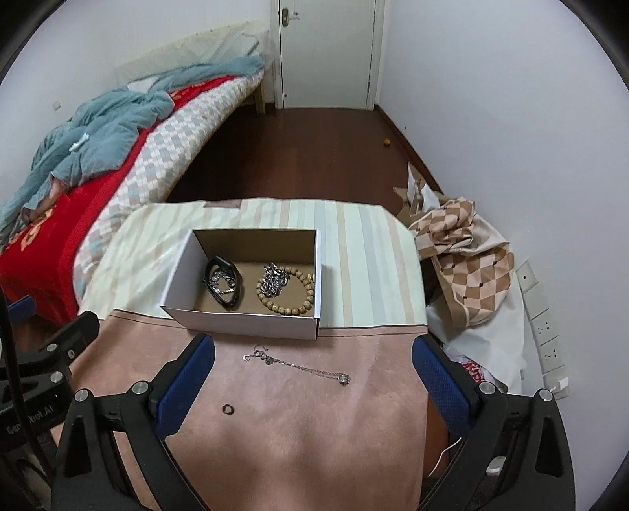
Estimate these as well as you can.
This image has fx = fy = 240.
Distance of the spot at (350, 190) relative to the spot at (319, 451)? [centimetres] ~113.8 centimetres.
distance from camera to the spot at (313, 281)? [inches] ~13.1 inches.
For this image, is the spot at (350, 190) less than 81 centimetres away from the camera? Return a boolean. False
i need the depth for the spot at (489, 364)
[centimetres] ~47.5 centimetres.
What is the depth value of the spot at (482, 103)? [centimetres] ~60.7 centimetres.
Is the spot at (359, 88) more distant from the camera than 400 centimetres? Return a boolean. False
